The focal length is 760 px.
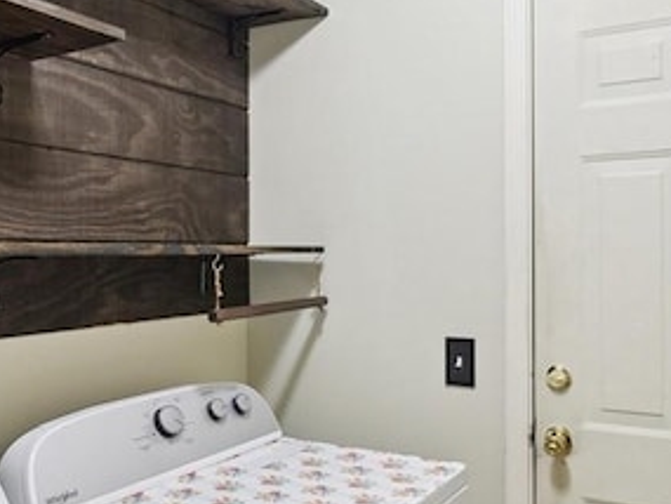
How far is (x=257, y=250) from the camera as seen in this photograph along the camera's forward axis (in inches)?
73.8

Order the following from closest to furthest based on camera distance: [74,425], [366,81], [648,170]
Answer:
[74,425] < [648,170] < [366,81]

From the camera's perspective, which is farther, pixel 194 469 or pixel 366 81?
pixel 366 81

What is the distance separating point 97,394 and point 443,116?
108cm

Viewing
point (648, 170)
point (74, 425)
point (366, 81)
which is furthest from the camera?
point (366, 81)

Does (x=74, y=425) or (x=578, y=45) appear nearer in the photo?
(x=74, y=425)

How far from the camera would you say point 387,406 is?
2030 millimetres

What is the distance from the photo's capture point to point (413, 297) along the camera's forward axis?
1994mm

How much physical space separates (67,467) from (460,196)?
3.66ft

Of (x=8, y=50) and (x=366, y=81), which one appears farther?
(x=366, y=81)

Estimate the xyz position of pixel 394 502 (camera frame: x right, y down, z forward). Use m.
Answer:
(0.11, 0.49, 1.45)

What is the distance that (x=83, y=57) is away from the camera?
5.69 ft

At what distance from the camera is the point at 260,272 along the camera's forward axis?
223cm

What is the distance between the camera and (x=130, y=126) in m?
1.85

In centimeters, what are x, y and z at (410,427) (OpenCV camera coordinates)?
(20, 47, 200)

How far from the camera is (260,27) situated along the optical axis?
223 centimetres

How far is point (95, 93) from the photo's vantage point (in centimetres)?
176

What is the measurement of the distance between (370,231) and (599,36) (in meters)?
0.73

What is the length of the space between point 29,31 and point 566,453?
1479 mm

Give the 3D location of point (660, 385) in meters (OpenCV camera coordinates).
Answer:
(0.74, 0.30, 1.72)

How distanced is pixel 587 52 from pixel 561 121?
0.16 metres

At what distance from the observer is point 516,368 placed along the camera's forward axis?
6.04 ft

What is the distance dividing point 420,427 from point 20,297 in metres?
1.04
